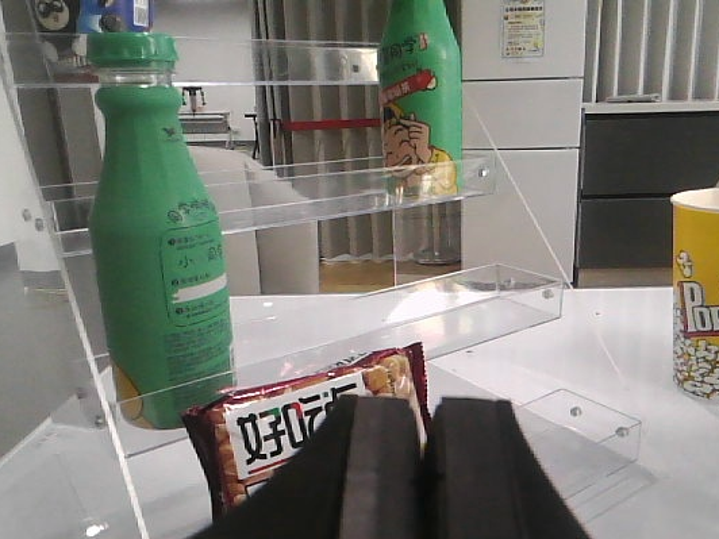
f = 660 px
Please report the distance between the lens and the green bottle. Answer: roughly 33.5 cm
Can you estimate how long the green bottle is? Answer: roughly 19.7 cm
